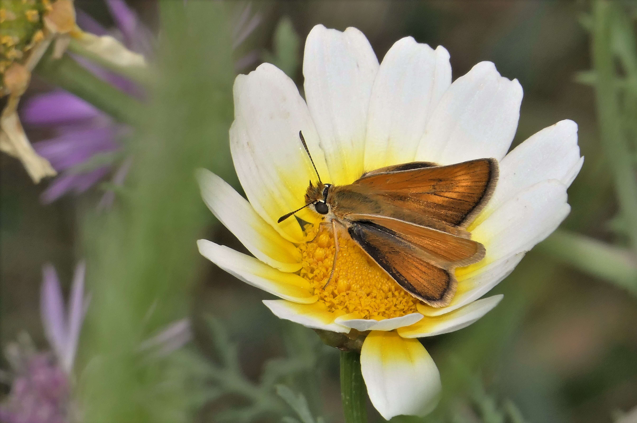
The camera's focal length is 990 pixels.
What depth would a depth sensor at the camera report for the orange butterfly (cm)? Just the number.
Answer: 8.2
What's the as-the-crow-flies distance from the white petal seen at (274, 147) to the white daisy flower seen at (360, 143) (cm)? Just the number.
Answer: 0.8
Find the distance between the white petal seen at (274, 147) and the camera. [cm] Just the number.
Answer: 8.5
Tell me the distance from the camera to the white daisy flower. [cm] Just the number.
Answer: 8.9
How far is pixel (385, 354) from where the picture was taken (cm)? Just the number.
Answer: 7.4
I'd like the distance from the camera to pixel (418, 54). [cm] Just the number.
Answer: 8.4
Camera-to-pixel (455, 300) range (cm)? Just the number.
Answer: 7.7
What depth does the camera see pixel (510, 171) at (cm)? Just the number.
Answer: 8.2
